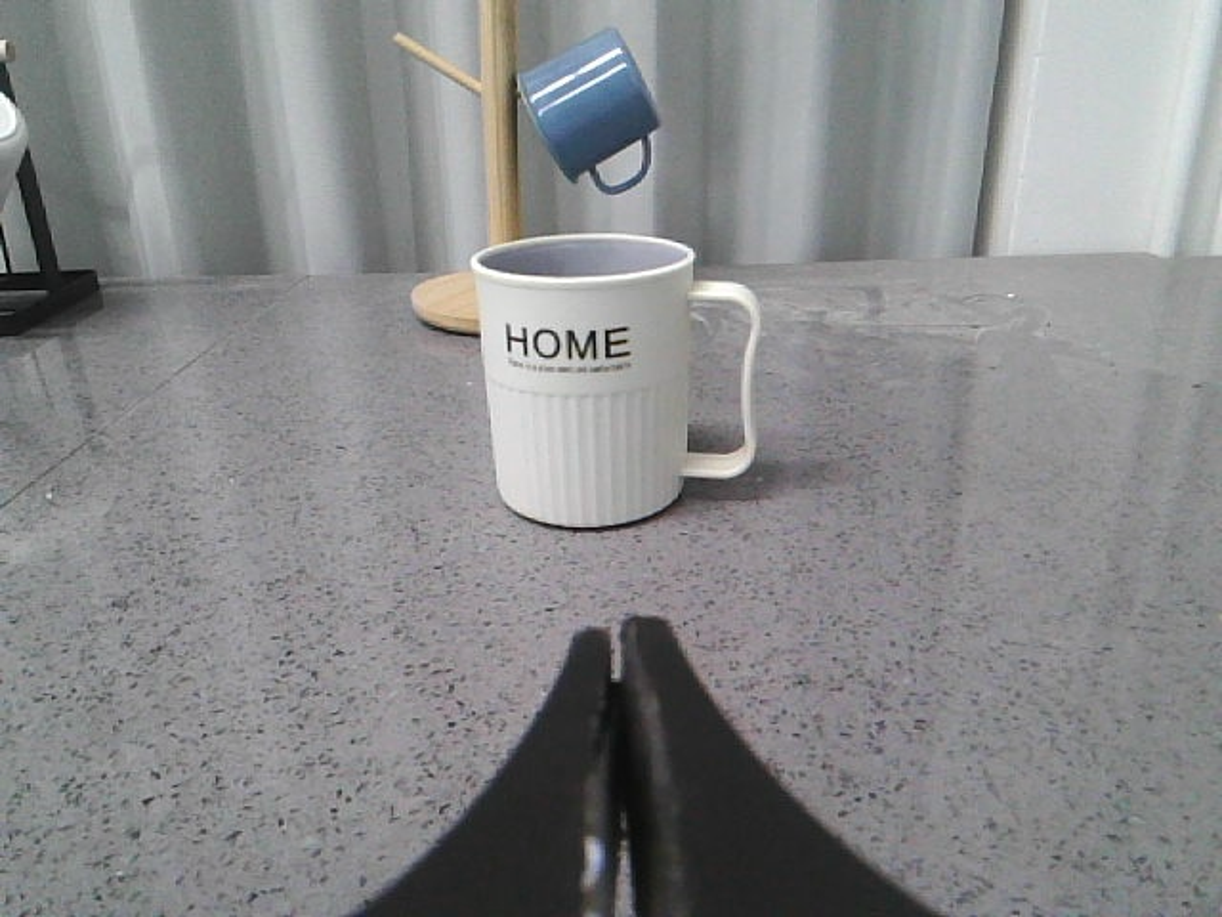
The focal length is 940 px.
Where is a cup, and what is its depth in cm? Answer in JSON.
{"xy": [583, 314], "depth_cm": 31.9}
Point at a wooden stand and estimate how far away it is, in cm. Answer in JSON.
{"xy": [443, 300], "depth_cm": 62.4}
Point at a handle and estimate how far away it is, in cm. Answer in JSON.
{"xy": [722, 467], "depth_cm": 37.1}
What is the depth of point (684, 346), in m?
0.349
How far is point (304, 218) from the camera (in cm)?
77.2
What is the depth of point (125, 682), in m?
0.274
